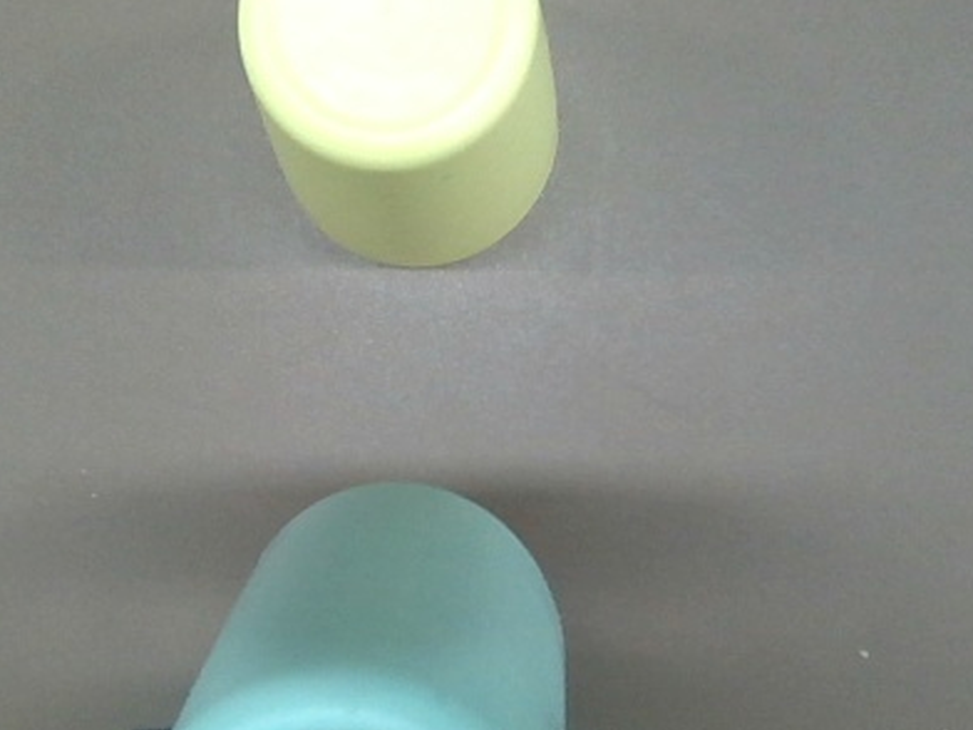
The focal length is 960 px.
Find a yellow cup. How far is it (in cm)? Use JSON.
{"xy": [388, 21], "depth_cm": 17.6}
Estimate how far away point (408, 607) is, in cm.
14.6
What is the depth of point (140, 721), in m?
0.27
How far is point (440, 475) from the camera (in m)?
0.26
